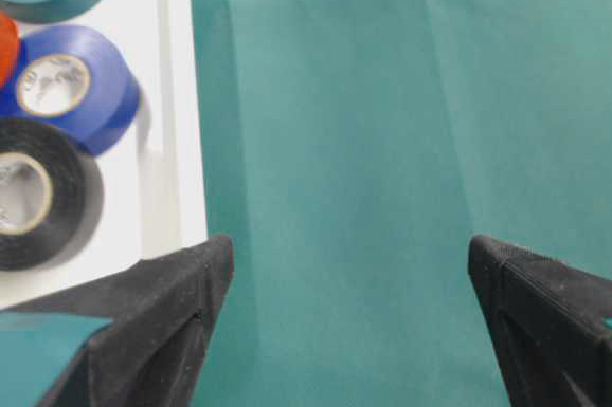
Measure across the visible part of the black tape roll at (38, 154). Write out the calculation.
Physical size ≈ 6.2 cm
Edge pixels: (42, 124), (42, 262)
Size in the image = 262 - 124 = 138 px
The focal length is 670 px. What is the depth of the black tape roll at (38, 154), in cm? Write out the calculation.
Distance = focal length · physical size / size in the image = 670 · 6.2 / 138 = 30.1 cm
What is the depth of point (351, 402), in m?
0.287
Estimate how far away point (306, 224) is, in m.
0.322
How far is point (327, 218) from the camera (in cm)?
32.2
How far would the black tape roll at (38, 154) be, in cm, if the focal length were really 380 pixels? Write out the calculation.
Distance = focal length · physical size / size in the image = 380 · 6.2 / 138 = 17.1 cm
